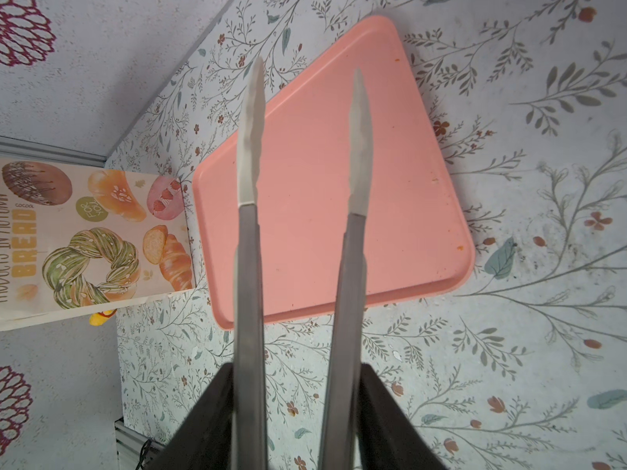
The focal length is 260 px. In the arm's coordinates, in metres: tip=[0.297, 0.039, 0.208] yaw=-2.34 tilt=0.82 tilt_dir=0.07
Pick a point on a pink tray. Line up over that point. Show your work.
Pink tray: pixel (418, 242)
Where the gripper would land: (294, 378)
Error right in the image ≈ -0.004 m
Error up in the image ≈ 0.045 m
Image right, in the arm's axes = (cos(yaw), sin(yaw)) = (cos(-2.34), sin(-2.34)) = (-0.696, -0.718)
Image up, in the arm's axes = (-sin(yaw), cos(yaw)) = (0.718, -0.696)
Move = error right · image right + error up · image up = -0.004 · (-0.696, -0.718) + 0.045 · (0.718, -0.696) = (0.035, -0.028) m
Target = tip + move = (0.297, 0.039) + (0.035, -0.028) = (0.332, 0.011) m
Distance to move = √(0.035² + (-0.028)²) = 0.045 m
Lined up already (within 0.02 m)? 0.045 ≥ 0.02, so no
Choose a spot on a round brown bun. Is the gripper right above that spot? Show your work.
Round brown bun: pixel (37, 181)
Where the gripper would land: (294, 378)
Error right in the image ≈ -0.423 m
Error up in the image ≈ 0.122 m
Image right, in the arm's axes = (cos(yaw), sin(yaw)) = (cos(-2.34), sin(-2.34)) = (-0.696, -0.718)
Image up, in the arm's axes = (-sin(yaw), cos(yaw)) = (0.718, -0.696)
Move = error right · image right + error up · image up = -0.423 · (-0.696, -0.718) + 0.122 · (0.718, -0.696) = (0.382, 0.219) m
Target = tip + move = (0.297, 0.039) + (0.382, 0.219) = (0.679, 0.258) m
Distance to move = √(0.382² + 0.219²) = 0.440 m
Lined up (within 0.02 m)? 0.440 ≥ 0.02, so no
